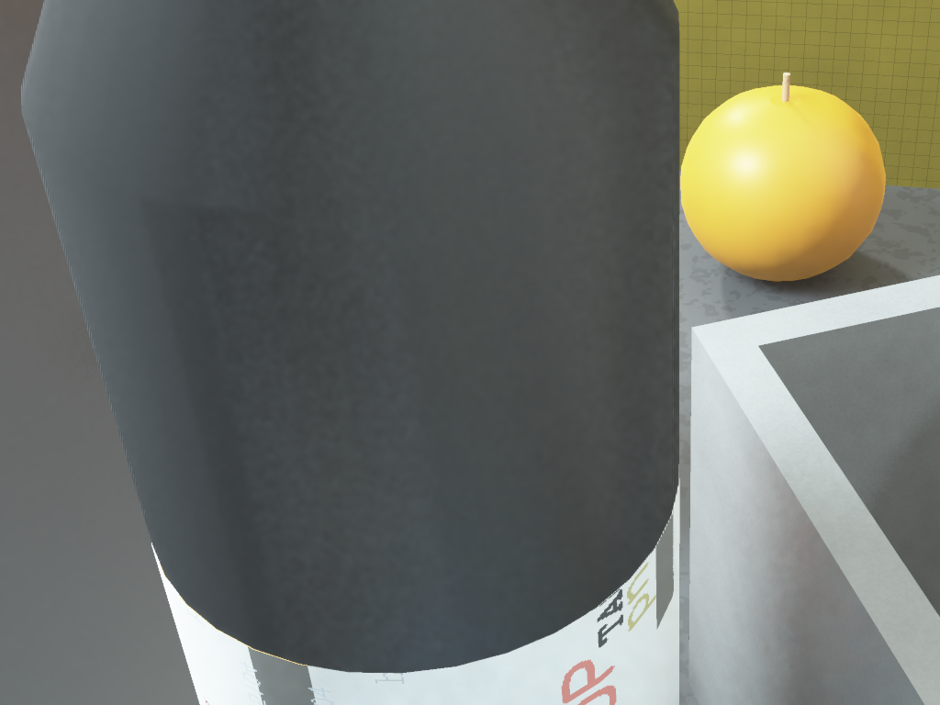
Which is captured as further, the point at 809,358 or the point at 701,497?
the point at 701,497

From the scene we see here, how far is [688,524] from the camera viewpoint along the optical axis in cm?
44.5

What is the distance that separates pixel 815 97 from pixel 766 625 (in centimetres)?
25.6

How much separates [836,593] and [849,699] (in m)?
0.022

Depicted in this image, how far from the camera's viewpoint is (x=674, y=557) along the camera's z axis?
237mm

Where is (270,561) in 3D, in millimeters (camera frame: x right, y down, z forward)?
(-27, 28, 199)

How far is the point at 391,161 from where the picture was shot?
16.1cm

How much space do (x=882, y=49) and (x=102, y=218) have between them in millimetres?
752

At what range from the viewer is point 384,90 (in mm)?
159

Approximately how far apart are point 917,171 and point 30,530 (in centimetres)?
94.9

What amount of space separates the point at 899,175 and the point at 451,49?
786 millimetres

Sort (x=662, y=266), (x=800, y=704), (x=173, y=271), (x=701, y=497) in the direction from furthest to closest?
1. (x=701, y=497)
2. (x=800, y=704)
3. (x=662, y=266)
4. (x=173, y=271)

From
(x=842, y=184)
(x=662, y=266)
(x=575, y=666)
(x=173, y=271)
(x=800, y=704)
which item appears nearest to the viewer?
(x=173, y=271)

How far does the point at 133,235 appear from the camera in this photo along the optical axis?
0.172 meters

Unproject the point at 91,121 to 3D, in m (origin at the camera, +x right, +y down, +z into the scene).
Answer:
(-0.044, -0.027, 0.170)

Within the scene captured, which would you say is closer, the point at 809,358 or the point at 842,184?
the point at 809,358

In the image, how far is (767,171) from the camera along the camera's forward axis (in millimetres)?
499

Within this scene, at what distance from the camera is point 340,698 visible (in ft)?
0.698

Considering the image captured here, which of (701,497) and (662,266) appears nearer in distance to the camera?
(662,266)

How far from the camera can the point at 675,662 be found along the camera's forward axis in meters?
0.254

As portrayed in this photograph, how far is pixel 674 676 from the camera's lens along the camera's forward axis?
254 mm

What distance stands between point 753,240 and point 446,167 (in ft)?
1.190

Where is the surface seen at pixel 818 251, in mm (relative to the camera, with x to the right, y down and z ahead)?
(122, -36, 510)
